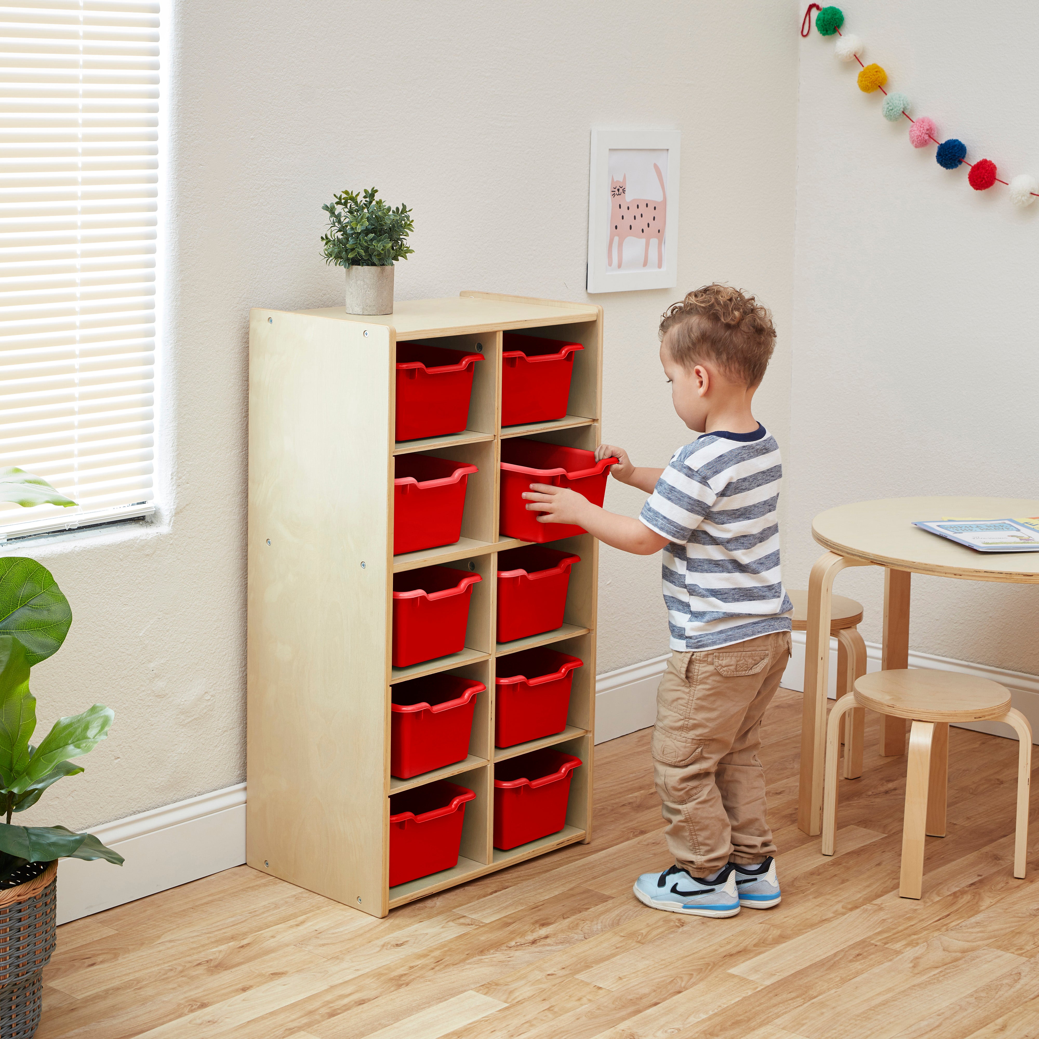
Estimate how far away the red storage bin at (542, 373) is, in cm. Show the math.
Endpoints: (517, 333), (517, 424)
Real size ≈ 17.1 cm
Apparent size = 424 - 333 = 91 px
Focal length ≈ 1370 px
Distance from the camera = focal length * real size / apparent size = 1370 * 17.1 / 91 = 257.4 cm
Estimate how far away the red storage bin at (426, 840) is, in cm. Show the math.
Endpoints: (471, 790), (391, 886)
Real size ≈ 23.2 cm
Apparent size = sqrt((471 - 391)^2 + (886 - 790)^2) = 125 px
Distance from the camera = focal length * real size / apparent size = 1370 * 23.2 / 125 = 254.3 cm
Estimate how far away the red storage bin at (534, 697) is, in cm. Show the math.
Endpoints: (540, 646), (540, 737)
Real size ≈ 17.7 cm
Apparent size = 737 - 646 = 91 px
Distance from the camera = focal length * real size / apparent size = 1370 * 17.7 / 91 = 266.5 cm
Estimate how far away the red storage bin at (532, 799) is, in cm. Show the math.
Endpoints: (537, 750), (537, 839)
Real size ≈ 17.7 cm
Apparent size = 839 - 750 = 89 px
Distance from the camera = focal length * real size / apparent size = 1370 * 17.7 / 89 = 272.5 cm
